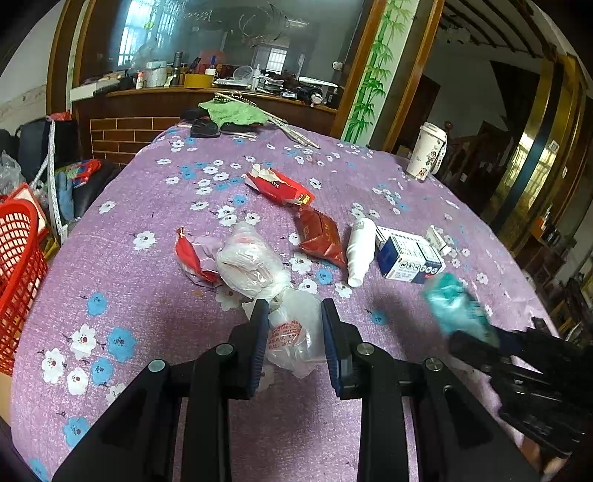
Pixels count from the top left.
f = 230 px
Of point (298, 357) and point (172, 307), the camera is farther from point (172, 307).
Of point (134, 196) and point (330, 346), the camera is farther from point (134, 196).
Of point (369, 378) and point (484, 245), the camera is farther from point (484, 245).
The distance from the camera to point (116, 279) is 5.8 inches.
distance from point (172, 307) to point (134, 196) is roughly 6.7 inches
